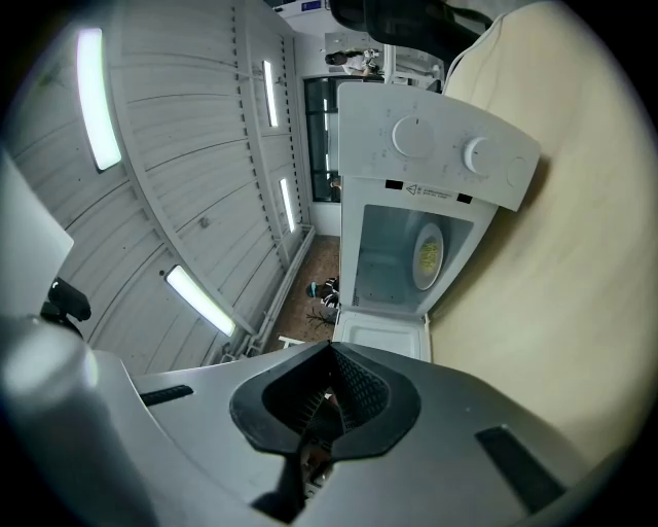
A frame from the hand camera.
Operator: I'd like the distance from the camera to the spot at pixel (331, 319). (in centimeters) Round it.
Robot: Around 290 centimeters
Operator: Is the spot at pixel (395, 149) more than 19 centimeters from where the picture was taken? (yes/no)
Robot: No
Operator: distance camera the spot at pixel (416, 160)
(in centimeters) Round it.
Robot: Around 14 centimeters
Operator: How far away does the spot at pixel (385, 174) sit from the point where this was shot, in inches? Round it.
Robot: Around 6 inches
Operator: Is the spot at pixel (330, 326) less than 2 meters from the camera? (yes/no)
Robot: No
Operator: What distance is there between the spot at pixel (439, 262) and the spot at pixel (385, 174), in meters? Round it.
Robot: Around 0.21 meters
